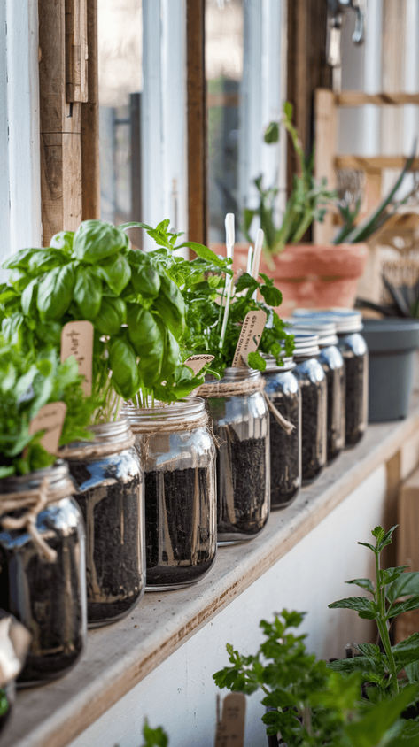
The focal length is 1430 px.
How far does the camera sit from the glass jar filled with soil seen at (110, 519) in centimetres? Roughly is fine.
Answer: 117
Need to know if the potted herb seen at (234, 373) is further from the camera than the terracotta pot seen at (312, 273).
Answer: no
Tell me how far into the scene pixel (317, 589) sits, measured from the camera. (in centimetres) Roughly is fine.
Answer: 179
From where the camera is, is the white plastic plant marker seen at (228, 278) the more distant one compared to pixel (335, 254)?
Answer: no
